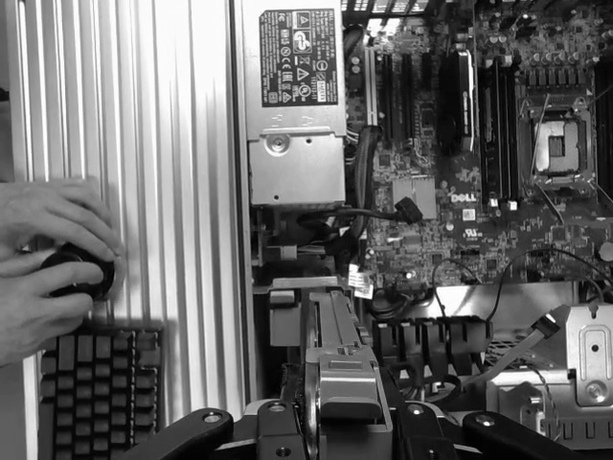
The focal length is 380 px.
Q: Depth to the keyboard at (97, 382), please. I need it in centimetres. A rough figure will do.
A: 38 centimetres
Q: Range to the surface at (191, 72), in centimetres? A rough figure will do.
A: 42 centimetres
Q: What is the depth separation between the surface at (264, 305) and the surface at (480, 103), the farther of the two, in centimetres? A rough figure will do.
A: 12 centimetres
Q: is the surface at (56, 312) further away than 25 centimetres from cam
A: yes
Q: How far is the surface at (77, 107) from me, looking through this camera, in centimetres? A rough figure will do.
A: 42 centimetres
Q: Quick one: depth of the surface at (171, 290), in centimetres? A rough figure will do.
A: 42 centimetres
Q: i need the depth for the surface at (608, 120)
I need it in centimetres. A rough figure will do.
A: 39 centimetres
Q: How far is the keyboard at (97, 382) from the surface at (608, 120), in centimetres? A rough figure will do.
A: 60 centimetres
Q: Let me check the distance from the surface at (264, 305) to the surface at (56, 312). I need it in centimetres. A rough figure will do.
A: 21 centimetres
